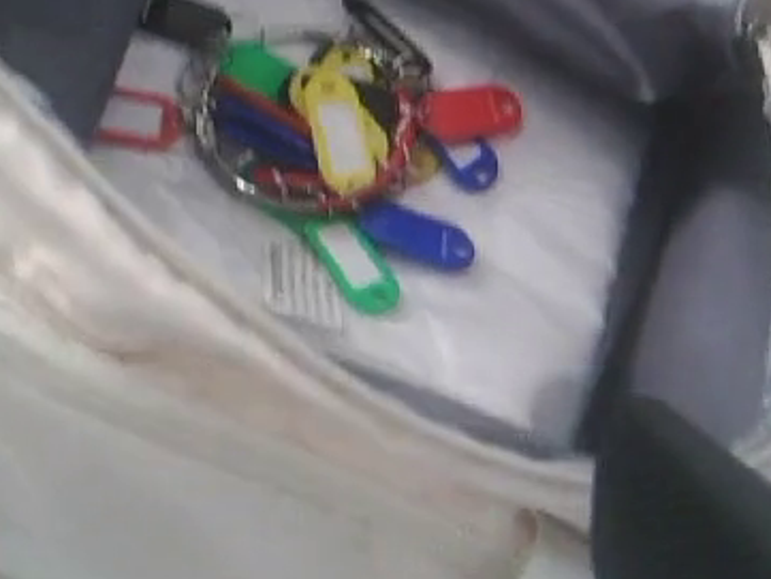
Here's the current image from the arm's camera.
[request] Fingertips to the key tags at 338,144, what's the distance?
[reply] about 0.283 m
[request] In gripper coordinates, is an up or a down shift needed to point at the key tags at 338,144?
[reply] down
